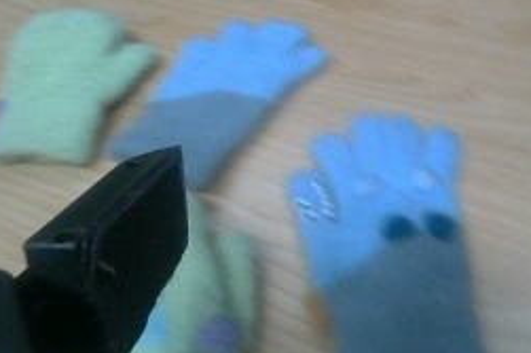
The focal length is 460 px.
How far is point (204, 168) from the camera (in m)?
0.22
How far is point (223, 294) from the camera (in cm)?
18.4
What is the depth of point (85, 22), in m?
0.28
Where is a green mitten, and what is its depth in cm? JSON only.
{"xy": [77, 62], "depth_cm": 26.5}
